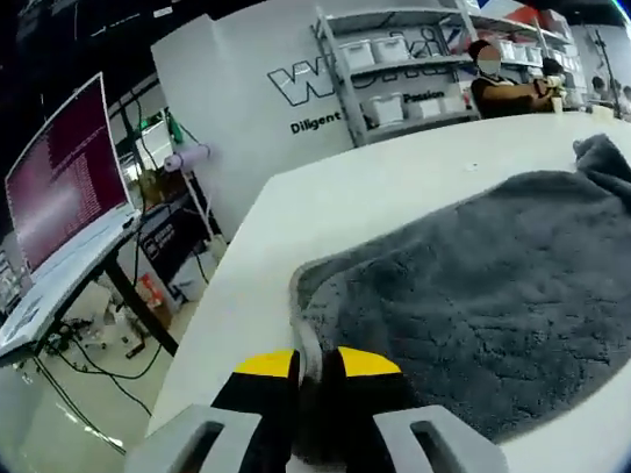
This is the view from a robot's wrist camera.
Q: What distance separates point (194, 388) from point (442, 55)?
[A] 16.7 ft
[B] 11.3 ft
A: B
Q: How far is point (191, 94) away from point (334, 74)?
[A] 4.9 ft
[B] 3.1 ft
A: A
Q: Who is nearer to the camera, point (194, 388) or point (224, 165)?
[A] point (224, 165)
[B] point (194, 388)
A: B
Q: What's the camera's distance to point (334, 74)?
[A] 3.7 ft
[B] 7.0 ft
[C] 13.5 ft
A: B
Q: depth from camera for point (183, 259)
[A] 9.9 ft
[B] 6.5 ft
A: B
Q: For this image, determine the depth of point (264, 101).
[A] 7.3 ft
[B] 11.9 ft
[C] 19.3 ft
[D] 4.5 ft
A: A
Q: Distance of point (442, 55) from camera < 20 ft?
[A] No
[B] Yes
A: B
